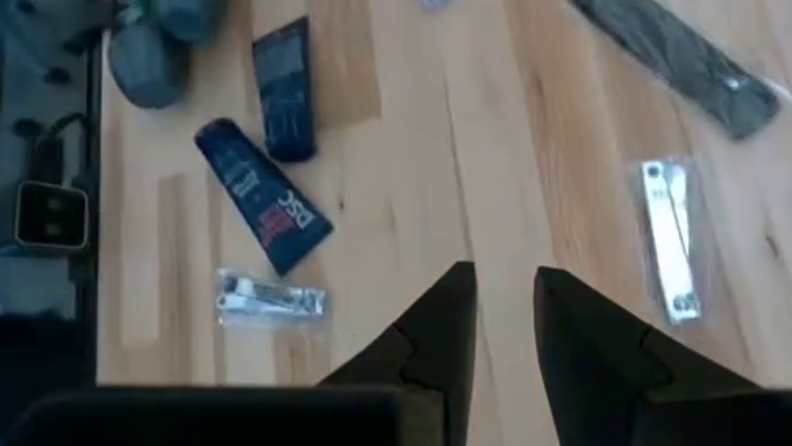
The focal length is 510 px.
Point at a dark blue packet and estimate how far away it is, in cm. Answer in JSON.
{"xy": [290, 226], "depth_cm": 31.1}
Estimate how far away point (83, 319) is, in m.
0.35
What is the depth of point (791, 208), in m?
0.24
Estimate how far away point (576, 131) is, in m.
0.28
